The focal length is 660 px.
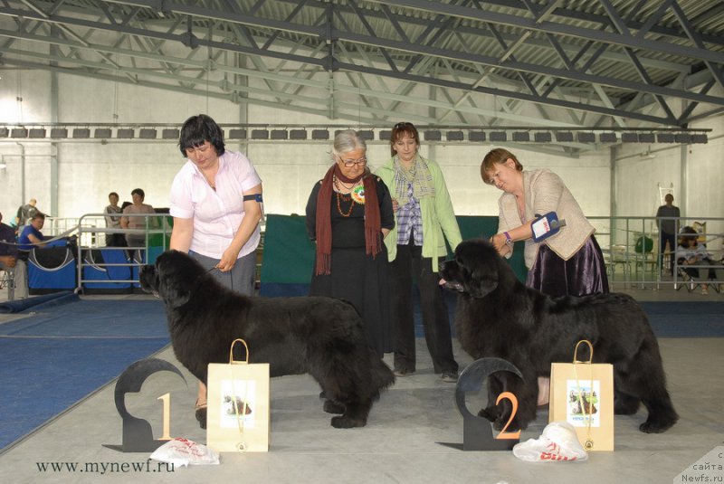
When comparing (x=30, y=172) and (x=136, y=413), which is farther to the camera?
(x=30, y=172)

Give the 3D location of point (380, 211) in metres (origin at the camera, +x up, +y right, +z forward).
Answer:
(0.19, 0.11, 4.05)

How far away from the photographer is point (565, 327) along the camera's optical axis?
331cm

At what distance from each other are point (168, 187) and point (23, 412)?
19.0m

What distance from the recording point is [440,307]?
15.5 ft

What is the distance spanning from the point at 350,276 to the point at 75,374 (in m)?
2.31

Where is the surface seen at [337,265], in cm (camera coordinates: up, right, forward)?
(-14, -15, 400)

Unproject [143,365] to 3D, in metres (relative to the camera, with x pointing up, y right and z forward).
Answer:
(-0.59, -1.05, 3.14)

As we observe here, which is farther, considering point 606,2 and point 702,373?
point 606,2

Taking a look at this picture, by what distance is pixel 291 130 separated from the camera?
18.7 metres

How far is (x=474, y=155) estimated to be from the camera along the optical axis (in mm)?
22281

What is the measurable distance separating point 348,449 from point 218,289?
1.01 metres

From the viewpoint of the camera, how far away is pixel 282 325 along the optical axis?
3268mm

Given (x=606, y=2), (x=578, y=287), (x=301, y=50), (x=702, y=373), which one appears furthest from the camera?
(x=301, y=50)

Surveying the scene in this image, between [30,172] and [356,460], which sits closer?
[356,460]

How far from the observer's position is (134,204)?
11.7 metres

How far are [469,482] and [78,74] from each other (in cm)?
2191

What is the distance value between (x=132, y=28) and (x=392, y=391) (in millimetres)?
12939

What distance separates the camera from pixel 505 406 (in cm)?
332

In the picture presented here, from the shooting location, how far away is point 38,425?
11.4 ft

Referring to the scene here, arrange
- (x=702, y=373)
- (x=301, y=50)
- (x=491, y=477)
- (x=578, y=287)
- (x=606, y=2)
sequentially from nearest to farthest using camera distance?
(x=491, y=477) → (x=578, y=287) → (x=702, y=373) → (x=606, y=2) → (x=301, y=50)

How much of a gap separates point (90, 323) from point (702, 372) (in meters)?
6.25

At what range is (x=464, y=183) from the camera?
22.3 metres
